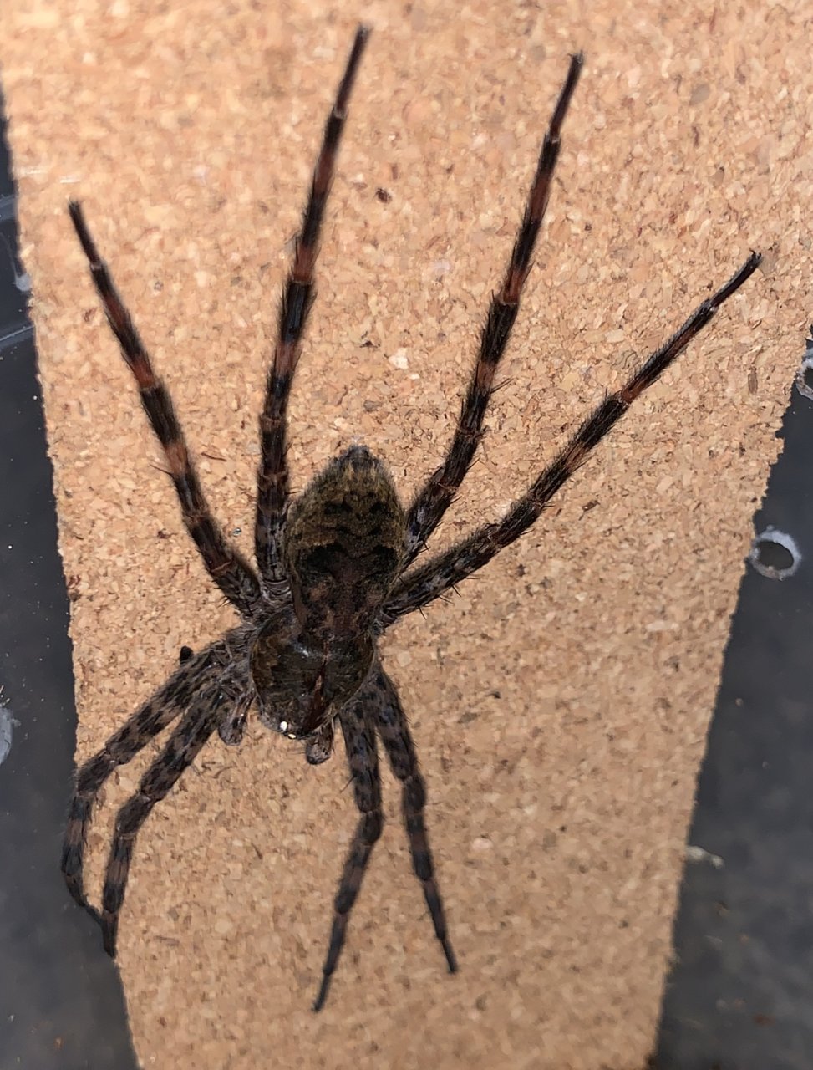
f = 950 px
Has the spider at pixel x=332, y=565 got more than 5.2 inches of space between it and the camera? True or false?
false
For this image, determine the depth of point x=102, y=659.
3.0 inches
Please give distance of point x=794, y=424 from the spider at pixel x=332, y=565.
1.6 inches
distance camera point x=527, y=394
3.0 inches
Any idea how far point x=527, y=394 is from point x=102, y=659?
1.6 inches
How much distance separates the camera from point x=794, y=424?
3.1 inches
What's the depth of point x=762, y=336 in this frame?
3.0 inches
